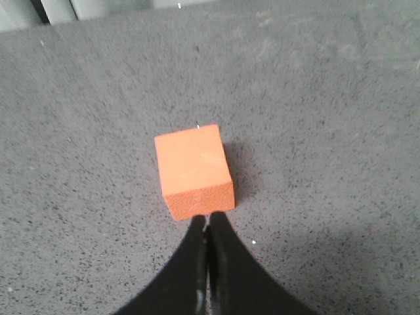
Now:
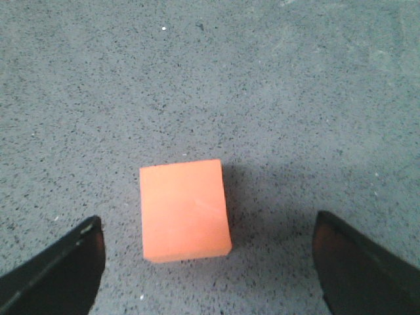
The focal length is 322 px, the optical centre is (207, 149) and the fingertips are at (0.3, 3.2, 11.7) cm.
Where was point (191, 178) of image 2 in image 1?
[196, 139]
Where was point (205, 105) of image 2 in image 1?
[206, 102]
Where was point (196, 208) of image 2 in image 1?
[201, 159]
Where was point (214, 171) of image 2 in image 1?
[213, 132]
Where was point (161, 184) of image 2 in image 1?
[172, 146]
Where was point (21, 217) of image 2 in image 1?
[62, 200]
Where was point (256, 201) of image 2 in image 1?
[255, 167]
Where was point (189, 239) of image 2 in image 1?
[197, 180]
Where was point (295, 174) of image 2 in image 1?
[286, 143]
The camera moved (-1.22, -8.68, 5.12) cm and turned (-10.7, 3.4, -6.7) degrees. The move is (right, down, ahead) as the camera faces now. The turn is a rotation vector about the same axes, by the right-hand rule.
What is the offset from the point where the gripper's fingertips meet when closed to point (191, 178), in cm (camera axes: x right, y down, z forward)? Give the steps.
In image 1: (196, 139)
Lens distortion: small
With the camera's turn undone = (196, 139) rotated by (10.7, -3.4, 6.7) degrees = (181, 75)
Shift in y = 75 − 178 = -103 px
Pixels from centre = 75 − 149 = -74 px
Depth = (focal length × move down − pixels from centre × move ahead) / shift = (322 × (-8.68) − (-74) × 5.12) / (-103) = (-2794.96 − (-378.88)) / (-103) = -2416.08 / (-103) = 23.5 cm
Right of the camera = (x − centre x) × depth / focal length = (191 − 207) × 23.5 / 322 = -1.2 cm
Down from the camera = (y − centre y) × depth / focal length = (178 − 149) × 23.5 / 322 = 2.1 cm
Offset = (right, down, depth) − fingertips = (-1.2, 2.1, 23.5) − (0.3, 3.2, 11.7) = (-1.5, -1.1, 11.8) cm
Is that point where the fingertips would close? no
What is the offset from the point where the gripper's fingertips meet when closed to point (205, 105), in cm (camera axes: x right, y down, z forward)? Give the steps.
In image 1: (206, 102)
Lens distortion: small
With the camera's turn undone = (206, 102) rotated by (10.7, -3.4, 6.7) degrees = (196, 37)
Shift in y = 37 − 105 = -68 px
Pixels from centre = 37 − 149 = -112 px
Depth = (focal length × move down − pixels from centre × move ahead) / shift = (322 × (-8.68) − (-112) × 5.12) / (-68) = (-2794.96 − (-573.44)) / (-68) = -2221.52 / (-68) = 32.7 cm
Right of the camera = (x − centre x) × depth / focal length = (205 − 207) × 32.7 / 322 = -0.2 cm
Down from the camera = (y − centre y) × depth / focal length = (105 − 149) × 32.7 / 322 = -4.5 cm
Offset = (right, down, depth) − fingertips = (-0.2, -4.5, 32.7) − (0.3, 3.2, 11.7) = (-0.5, -7.7, 21.0) cm
Is that point where the fingertips would close? no
